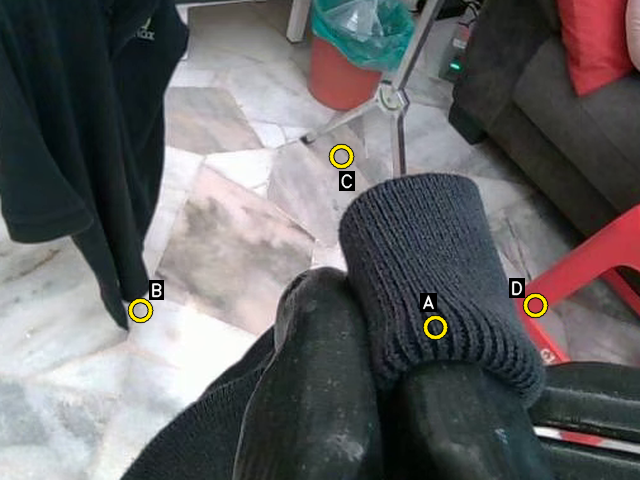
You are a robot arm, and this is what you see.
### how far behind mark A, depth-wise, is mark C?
Roughly 1318 millimetres

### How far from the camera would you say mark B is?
Roughly 995 millimetres

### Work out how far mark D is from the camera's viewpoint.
Roughly 1043 millimetres

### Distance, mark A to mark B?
Roughly 1007 millimetres

